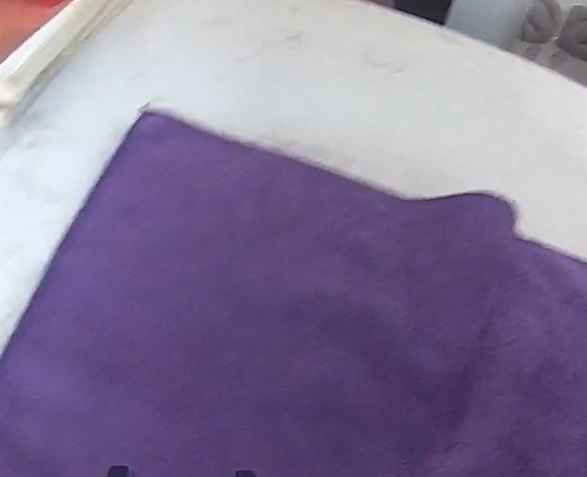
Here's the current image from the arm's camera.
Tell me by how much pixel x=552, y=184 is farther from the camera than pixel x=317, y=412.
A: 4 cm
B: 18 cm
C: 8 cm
B
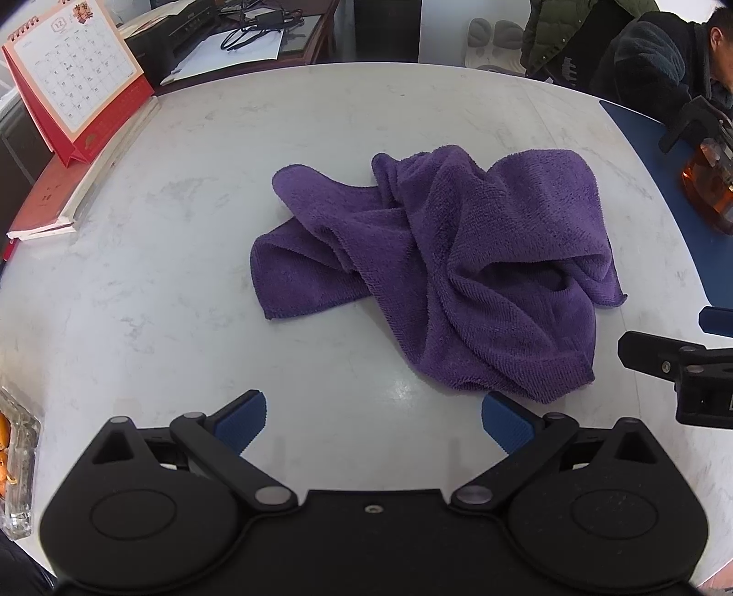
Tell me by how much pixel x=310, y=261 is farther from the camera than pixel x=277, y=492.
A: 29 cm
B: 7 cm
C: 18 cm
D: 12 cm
C
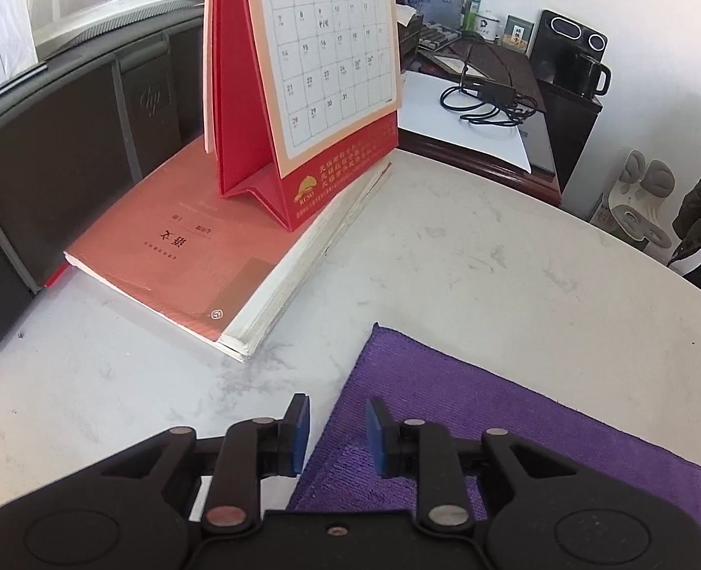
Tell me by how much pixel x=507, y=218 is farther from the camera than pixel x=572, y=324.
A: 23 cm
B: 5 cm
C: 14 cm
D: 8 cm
D
